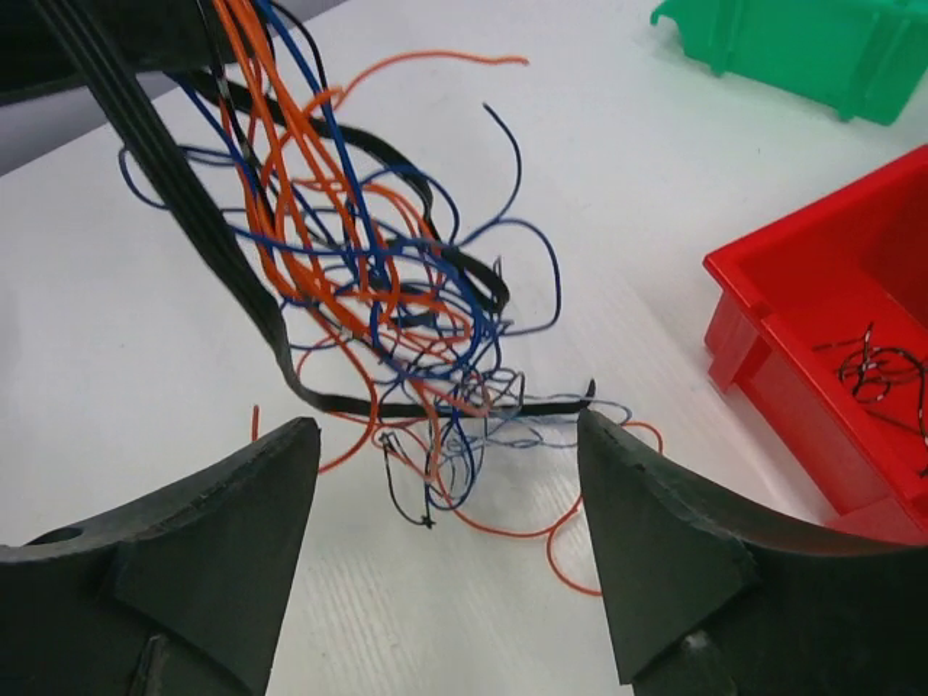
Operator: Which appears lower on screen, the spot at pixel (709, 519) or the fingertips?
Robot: The spot at pixel (709, 519).
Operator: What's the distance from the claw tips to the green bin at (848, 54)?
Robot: About 0.353 metres.
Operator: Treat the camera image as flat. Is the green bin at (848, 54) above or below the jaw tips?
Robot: Above.
